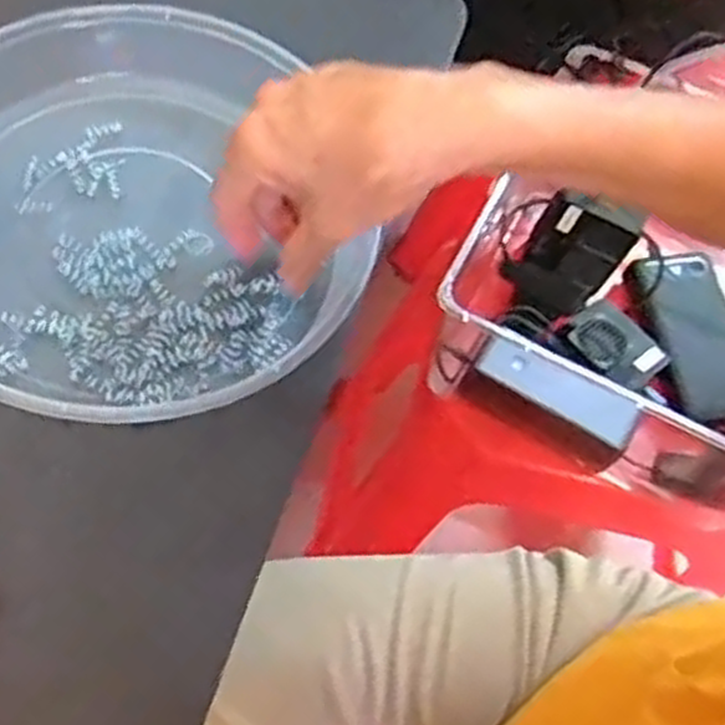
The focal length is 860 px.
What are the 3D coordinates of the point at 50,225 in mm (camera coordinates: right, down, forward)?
(-155, -68, 412)

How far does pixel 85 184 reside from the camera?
0.430 meters

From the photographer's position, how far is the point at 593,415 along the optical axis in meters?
0.693

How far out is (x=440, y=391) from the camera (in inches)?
28.99

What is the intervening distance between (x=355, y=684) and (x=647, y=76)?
0.549 meters

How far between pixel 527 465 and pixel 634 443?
82 millimetres

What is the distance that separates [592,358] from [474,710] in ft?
1.139

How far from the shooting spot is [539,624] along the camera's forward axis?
19.93 inches

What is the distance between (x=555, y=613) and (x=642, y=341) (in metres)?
0.334

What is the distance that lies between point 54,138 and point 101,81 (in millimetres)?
40

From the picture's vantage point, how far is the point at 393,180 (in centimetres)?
33.7

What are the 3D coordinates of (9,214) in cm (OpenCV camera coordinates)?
(-17.6, -7.4, 41.0)

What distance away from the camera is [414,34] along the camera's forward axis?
56.4cm

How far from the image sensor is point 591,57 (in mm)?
770

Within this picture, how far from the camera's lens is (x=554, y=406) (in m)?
0.696

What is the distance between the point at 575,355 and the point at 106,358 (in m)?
0.467

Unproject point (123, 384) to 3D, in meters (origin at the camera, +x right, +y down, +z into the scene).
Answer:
(-0.108, 0.010, 0.376)

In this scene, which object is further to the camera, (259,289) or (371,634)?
(371,634)

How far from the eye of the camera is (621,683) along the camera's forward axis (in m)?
0.431

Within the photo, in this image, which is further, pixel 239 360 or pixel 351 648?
pixel 351 648
